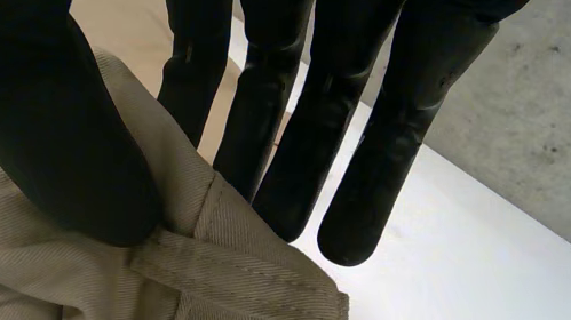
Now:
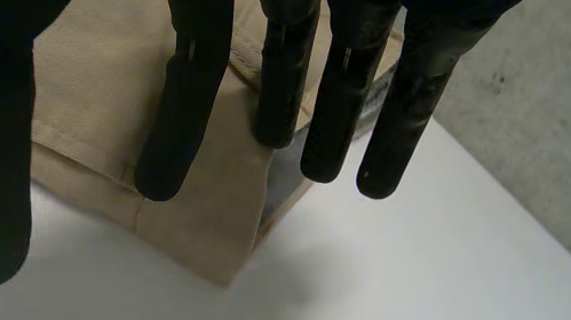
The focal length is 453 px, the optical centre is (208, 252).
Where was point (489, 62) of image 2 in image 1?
[537, 135]
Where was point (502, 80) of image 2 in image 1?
[554, 150]
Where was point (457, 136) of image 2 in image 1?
[517, 204]
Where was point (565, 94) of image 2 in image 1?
out of view
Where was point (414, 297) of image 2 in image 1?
out of view
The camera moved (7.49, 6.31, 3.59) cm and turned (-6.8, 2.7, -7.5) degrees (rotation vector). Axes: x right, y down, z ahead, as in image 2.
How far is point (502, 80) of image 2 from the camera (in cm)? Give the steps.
Same point in image 1: (554, 150)
Lens distortion: small
With the camera's turn undone = (554, 150) rotated by (6.8, -2.7, 7.5) degrees = (544, 142)
Parallax in y = 142 - 80 = 62 px
Pixels from centre = 142 - 252 = -110 px
Depth = (focal length × move down - pixels from centre × move ahead) / parallax = (453 × 6.31 - (-110) × 3.59) / 62 = (2858.43 - (-394.9)) / 62 = 3253.33 / 62 = 52.5 cm
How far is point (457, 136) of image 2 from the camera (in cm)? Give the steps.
Same point in image 1: (517, 204)
Lens distortion: small
With the camera's turn undone = (517, 204) rotated by (6.8, -2.7, 7.5) degrees = (498, 190)
Parallax in y = 190 - 136 = 54 px
Pixels from centre = 190 - 252 = -62 px
Depth = (focal length × move down - pixels from centre × move ahead) / parallax = (453 × 6.31 - (-62) × 3.59) / 54 = (2858.43 - (-222.58)) / 54 = 3081.01 / 54 = 57.1 cm
